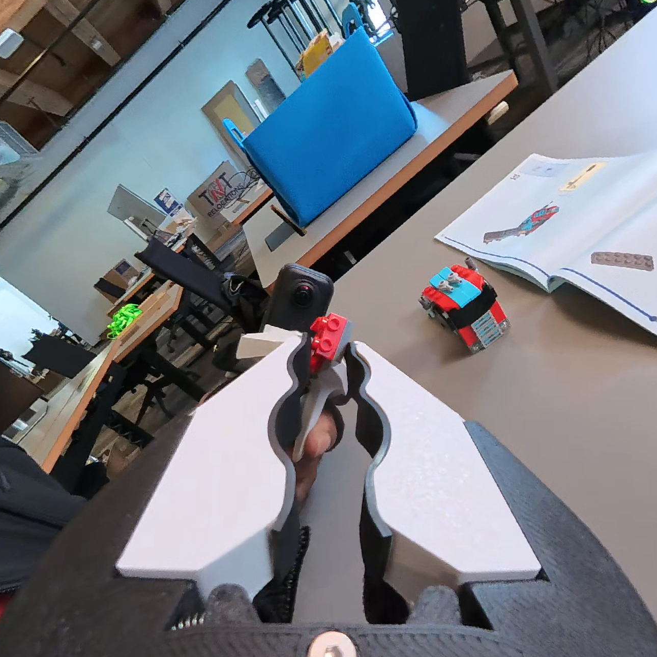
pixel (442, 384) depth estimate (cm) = 29.0
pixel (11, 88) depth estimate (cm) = 480.5
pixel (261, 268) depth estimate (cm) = 120.9
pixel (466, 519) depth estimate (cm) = 6.9
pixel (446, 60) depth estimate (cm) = 127.9
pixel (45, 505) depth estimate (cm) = 25.9
